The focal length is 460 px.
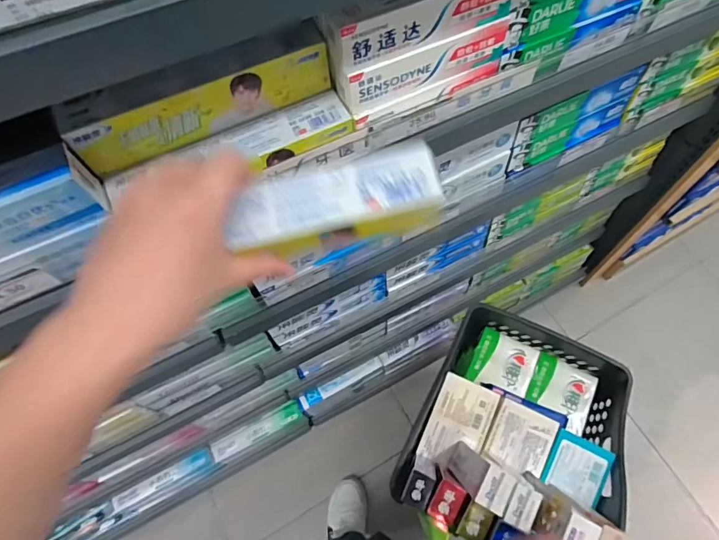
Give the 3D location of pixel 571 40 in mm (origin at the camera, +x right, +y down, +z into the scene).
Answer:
(245, -265, 510)

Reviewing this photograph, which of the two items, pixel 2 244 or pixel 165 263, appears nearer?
pixel 165 263

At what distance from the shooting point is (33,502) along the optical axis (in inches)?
10.83

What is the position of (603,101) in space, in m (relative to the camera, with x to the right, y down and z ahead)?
(0.373, -0.257, 0.672)

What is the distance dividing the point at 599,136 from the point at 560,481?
2.048 feet

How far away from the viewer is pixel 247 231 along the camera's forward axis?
0.327m

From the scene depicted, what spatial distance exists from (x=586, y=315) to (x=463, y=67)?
4.009 feet

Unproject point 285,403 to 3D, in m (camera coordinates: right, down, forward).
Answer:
(-0.176, 0.323, 1.134)

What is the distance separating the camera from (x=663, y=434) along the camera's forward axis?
1.278 metres

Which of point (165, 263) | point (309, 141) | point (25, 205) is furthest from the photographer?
point (309, 141)

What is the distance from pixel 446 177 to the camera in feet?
2.088

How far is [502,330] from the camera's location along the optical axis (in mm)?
1054

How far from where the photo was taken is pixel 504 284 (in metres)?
1.220

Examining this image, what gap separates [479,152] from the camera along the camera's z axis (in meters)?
0.631

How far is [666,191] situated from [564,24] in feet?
2.449

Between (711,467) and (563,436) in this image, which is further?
(711,467)

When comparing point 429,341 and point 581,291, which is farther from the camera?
point 581,291

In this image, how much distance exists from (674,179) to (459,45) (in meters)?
0.836

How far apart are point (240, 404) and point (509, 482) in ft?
1.990

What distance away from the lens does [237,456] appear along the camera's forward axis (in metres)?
1.173

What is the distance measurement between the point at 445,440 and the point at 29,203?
2.521ft

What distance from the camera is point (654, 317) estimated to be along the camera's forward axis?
139.5cm

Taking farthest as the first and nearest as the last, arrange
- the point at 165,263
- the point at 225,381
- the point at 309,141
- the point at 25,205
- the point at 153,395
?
the point at 225,381, the point at 153,395, the point at 309,141, the point at 25,205, the point at 165,263
